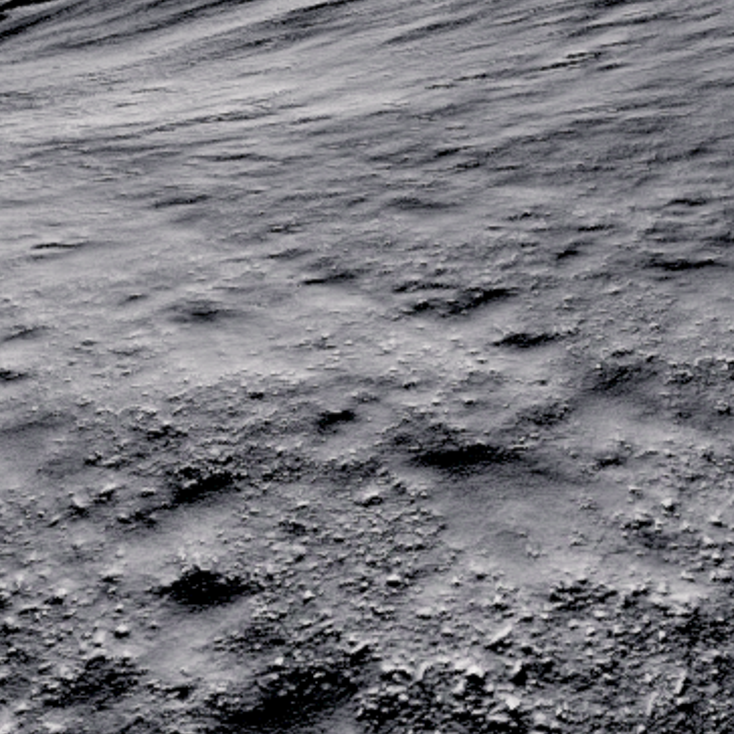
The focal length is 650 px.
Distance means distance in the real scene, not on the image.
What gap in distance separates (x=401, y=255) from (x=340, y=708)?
628 centimetres

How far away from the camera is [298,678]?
438 centimetres

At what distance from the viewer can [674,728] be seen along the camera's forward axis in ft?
12.6

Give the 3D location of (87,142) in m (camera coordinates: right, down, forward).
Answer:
(-7.97, -6.50, 18.69)

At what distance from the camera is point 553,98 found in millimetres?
14451

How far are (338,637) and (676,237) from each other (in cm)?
682

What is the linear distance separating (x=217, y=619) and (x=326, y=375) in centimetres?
286

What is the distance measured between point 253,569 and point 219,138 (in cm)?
1413

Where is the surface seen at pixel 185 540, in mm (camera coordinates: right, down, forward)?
(-1457, 1390, 5422)

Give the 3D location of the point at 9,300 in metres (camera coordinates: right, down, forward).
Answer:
(-5.01, -0.97, 9.36)

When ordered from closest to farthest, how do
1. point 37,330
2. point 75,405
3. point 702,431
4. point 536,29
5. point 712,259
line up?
1. point 702,431
2. point 75,405
3. point 712,259
4. point 37,330
5. point 536,29

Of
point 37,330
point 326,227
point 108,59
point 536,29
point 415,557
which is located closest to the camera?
point 415,557

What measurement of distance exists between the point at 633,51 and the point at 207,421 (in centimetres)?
1577

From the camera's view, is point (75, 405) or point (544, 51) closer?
point (75, 405)

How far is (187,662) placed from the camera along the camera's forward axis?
4586 mm

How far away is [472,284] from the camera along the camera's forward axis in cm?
828

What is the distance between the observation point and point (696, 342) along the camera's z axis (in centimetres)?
659

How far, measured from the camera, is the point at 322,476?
583 centimetres

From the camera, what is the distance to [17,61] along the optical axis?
50781 millimetres

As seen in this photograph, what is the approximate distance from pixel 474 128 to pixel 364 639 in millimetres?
11731

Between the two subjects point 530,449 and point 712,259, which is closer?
point 530,449

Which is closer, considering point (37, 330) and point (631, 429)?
point (631, 429)

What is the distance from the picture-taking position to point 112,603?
503 cm
